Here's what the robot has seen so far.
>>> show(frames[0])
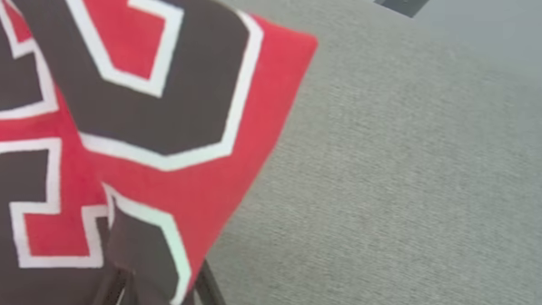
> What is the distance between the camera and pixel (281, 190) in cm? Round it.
25cm from the camera.
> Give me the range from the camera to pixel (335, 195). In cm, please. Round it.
The camera is 26cm from pixel (335, 195).
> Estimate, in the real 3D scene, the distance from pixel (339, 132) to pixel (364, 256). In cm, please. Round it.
Straight line: 7cm.
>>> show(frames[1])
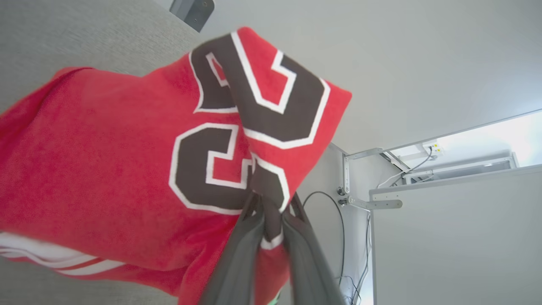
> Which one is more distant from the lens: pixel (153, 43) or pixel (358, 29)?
Pixel (358, 29) is the more distant one.
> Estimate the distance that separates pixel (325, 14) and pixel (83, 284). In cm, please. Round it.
Around 62cm.
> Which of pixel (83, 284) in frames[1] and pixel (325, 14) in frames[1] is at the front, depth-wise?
Pixel (83, 284) in frames[1] is closest.
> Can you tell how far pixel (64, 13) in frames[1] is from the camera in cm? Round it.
Around 19cm.
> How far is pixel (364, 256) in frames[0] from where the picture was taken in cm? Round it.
About 25cm from the camera.
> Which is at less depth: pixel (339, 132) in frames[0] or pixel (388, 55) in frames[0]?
Going with pixel (339, 132) in frames[0].
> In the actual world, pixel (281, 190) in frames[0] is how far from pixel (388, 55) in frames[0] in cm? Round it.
approx 13cm
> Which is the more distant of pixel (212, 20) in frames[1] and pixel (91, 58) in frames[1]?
That would be pixel (212, 20) in frames[1].
